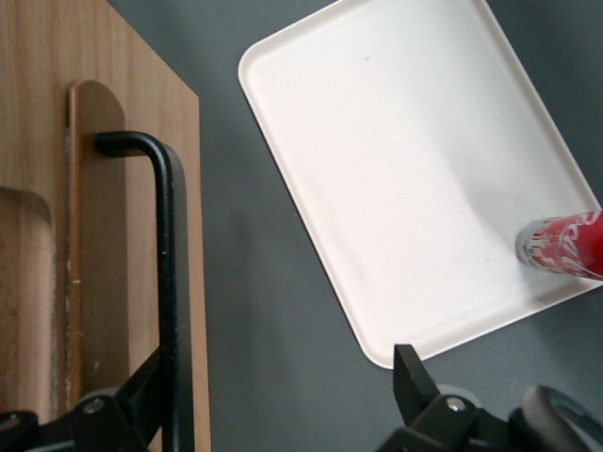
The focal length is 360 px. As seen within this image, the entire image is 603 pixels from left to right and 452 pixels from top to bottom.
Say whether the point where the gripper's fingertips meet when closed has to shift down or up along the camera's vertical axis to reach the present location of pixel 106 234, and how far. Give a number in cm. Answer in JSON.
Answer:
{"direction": "up", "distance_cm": 5.0}

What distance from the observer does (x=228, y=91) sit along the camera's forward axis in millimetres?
417

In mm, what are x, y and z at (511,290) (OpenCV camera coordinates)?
(209, 65, 367)

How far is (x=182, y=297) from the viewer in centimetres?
13.1

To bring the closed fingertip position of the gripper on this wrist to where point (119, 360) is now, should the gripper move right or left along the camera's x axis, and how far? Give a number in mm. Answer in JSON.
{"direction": "left", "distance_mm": 67}

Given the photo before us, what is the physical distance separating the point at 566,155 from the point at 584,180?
0.097 feet

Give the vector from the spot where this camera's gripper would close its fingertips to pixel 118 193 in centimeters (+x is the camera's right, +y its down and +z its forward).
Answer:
(-7.4, -6.8, 0.7)

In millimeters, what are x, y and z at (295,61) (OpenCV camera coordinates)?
(-12, -186, 407)

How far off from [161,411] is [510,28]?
1.505ft

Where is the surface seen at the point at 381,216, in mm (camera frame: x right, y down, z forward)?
(80, -11, 387)

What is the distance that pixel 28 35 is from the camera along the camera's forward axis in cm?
13.1

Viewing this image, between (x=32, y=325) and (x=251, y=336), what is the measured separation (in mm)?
288

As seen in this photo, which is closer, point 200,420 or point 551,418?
point 551,418

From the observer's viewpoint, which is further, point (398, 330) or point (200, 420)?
point (398, 330)

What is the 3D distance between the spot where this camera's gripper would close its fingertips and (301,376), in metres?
0.258

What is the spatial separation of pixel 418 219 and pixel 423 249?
3.1cm

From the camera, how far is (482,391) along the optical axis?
0.365m

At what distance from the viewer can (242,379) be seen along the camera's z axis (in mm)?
397

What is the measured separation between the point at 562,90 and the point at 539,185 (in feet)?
0.330

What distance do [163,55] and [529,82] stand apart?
0.409 metres

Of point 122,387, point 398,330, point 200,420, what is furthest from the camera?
point 398,330

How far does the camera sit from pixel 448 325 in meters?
0.373

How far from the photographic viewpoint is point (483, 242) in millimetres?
373

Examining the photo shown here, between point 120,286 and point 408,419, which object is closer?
point 408,419

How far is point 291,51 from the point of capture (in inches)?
16.09

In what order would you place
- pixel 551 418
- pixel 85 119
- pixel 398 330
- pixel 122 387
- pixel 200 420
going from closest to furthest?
pixel 551 418 → pixel 122 387 → pixel 85 119 → pixel 200 420 → pixel 398 330

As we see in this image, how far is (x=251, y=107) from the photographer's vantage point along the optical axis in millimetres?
410
